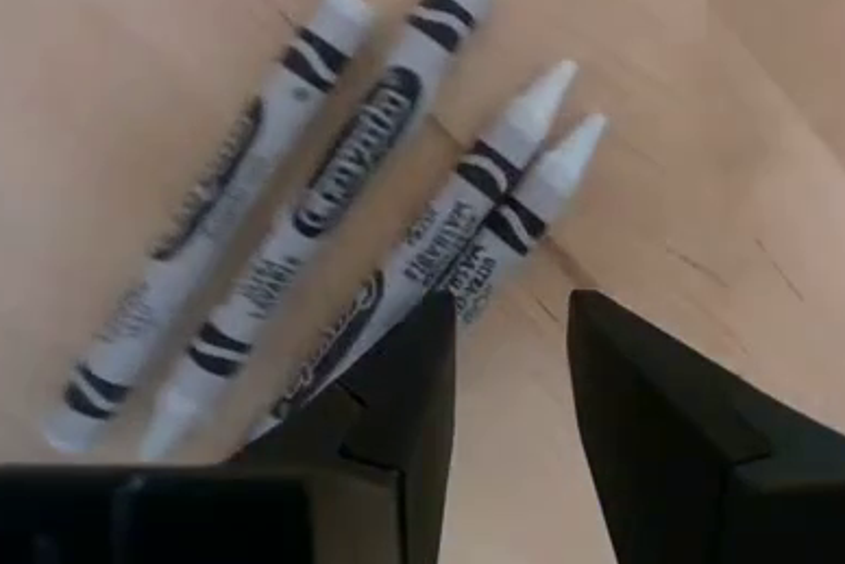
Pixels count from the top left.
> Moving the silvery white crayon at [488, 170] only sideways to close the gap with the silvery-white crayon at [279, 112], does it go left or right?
left
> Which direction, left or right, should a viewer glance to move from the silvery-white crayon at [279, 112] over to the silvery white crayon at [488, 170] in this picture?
right
